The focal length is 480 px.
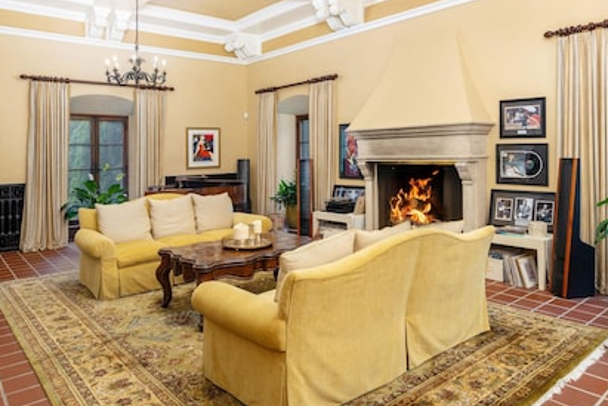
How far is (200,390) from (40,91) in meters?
5.86

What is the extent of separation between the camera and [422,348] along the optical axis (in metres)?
3.19

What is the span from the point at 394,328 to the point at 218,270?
5.32 ft

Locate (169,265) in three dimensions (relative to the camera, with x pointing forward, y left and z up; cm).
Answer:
(439, 119, -54)

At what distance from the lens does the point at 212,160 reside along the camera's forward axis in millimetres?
8874

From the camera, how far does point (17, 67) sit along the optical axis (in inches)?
273

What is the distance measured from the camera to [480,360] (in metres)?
3.22

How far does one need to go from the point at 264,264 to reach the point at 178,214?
187cm

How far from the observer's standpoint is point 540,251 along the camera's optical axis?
467 centimetres

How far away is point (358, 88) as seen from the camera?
678 centimetres

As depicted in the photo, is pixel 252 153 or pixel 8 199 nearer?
pixel 8 199

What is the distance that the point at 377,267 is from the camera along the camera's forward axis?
8.65ft

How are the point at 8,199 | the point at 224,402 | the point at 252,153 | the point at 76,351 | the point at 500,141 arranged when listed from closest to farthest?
the point at 224,402 < the point at 76,351 < the point at 500,141 < the point at 8,199 < the point at 252,153

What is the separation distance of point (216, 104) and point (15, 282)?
4.55 meters

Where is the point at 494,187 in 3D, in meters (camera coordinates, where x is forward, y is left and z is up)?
(5.31, -2.18, 0.18)

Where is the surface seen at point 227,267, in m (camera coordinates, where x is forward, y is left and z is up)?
(4.01, 0.62, -0.51)

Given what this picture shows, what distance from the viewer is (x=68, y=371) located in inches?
128

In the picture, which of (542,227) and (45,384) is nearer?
(45,384)

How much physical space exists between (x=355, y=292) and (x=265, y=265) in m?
1.75

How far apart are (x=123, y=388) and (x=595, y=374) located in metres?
2.89

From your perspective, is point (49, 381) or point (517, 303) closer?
point (49, 381)

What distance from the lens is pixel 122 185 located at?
8.42 meters

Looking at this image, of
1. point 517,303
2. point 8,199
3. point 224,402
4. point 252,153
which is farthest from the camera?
point 252,153
